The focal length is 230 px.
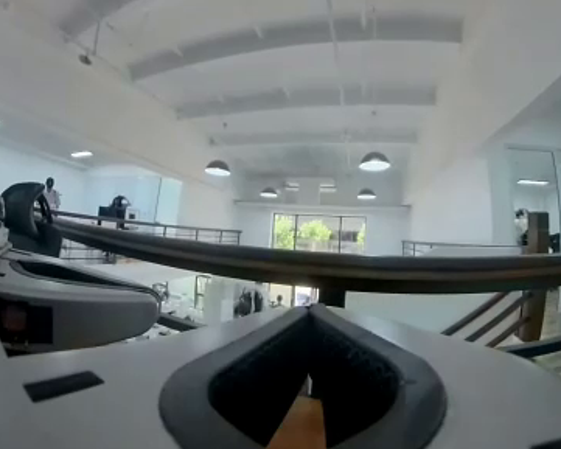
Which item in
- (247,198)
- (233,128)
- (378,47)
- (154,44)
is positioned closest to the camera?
(378,47)

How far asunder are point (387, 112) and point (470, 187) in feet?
7.678

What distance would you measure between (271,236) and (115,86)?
202.67 inches

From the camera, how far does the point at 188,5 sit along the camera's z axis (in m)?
2.360

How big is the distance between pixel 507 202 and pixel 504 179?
12.89 inches

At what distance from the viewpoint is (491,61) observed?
1.584 m

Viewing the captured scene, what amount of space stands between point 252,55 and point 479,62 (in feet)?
11.017

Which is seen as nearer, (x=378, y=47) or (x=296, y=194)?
(x=378, y=47)

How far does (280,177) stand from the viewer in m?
6.480

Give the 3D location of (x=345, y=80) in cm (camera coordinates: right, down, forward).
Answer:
(112.1, -256.1, 359.6)

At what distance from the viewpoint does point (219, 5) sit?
2.371 meters

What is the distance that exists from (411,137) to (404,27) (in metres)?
2.997

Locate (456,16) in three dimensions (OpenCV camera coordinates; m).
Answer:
(2.237, -2.679, 1.838)

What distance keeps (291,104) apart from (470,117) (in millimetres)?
3283

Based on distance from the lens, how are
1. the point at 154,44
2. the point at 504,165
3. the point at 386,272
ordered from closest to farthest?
the point at 386,272, the point at 504,165, the point at 154,44

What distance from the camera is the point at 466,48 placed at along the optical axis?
2037mm

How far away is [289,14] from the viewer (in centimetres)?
247.2

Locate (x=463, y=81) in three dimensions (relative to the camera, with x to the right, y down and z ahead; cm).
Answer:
(254.0, -195.9, 232.9)

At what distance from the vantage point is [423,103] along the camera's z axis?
356.6 cm

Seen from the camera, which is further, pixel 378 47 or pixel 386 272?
pixel 378 47

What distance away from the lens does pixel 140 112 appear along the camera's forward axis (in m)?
4.631

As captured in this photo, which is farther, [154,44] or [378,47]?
[154,44]

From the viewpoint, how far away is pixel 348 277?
0.475 m
